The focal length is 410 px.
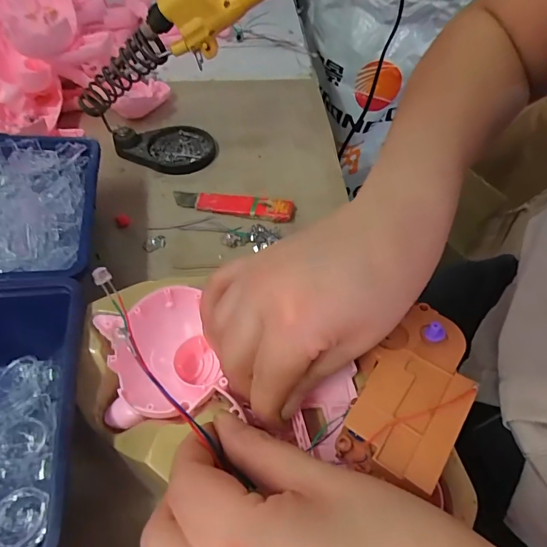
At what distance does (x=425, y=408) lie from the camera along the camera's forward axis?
0.602 ft

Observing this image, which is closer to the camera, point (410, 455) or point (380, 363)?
point (410, 455)

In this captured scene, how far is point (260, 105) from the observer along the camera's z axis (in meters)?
0.46

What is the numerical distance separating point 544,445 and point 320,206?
9.14 inches

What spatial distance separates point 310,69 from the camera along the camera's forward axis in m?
0.51

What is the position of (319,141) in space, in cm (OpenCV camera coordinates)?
(4.8, -13.7, 42.2)

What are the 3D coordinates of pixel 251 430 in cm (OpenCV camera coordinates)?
(-0.9, 6.3, 16.4)

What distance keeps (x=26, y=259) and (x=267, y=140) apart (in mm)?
258

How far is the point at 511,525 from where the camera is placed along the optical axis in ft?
0.82

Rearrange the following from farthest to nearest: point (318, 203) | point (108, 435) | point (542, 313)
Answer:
point (318, 203) → point (542, 313) → point (108, 435)

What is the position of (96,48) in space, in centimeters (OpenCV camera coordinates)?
(-16.6, -21.1, 38.3)

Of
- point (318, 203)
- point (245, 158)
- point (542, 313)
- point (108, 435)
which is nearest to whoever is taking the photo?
point (108, 435)

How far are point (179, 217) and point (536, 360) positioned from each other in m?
0.28

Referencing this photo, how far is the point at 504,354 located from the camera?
235mm

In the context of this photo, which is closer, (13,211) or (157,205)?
(13,211)

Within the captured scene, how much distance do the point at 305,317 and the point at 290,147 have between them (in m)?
0.29

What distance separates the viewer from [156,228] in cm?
34.2

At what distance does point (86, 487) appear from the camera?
221 millimetres

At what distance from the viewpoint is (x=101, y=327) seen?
0.724 feet

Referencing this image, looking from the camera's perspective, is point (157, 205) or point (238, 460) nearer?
point (238, 460)

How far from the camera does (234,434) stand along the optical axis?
0.536 feet

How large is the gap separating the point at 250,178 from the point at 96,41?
0.19m

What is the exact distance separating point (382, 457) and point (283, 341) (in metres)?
0.06
